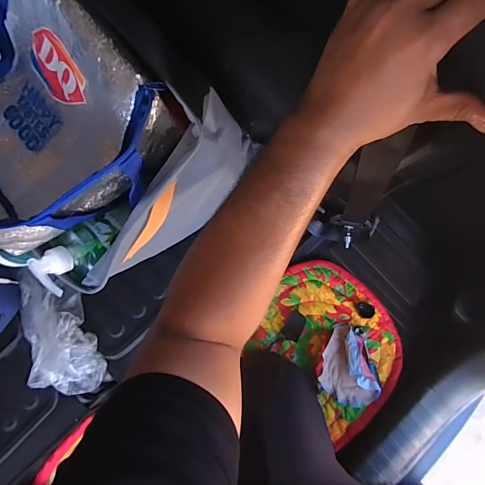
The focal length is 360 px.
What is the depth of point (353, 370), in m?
0.717
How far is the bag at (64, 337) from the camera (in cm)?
59.6
